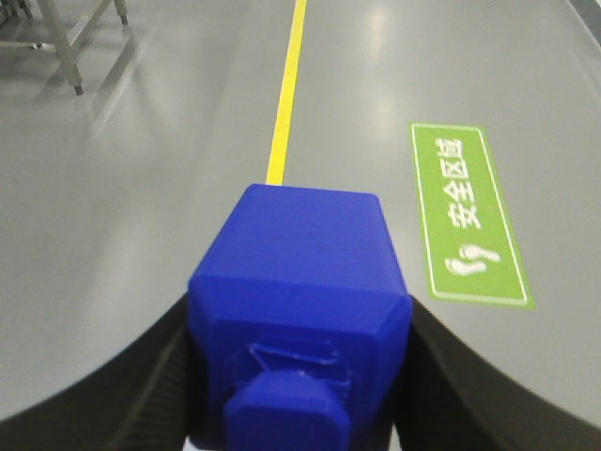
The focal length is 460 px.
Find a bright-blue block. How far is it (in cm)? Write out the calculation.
Position in the image: (299, 298)
Endpoints: (189, 318), (409, 318)
Span in the image = 409 - 189 = 220 px
Actual span ~ 4.7 cm
Distance = focal length * actual span / span in the image = 460 * 4.7 / 220 = 9.8 cm
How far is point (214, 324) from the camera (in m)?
0.09
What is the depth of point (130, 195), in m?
1.53
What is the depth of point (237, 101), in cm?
189.8
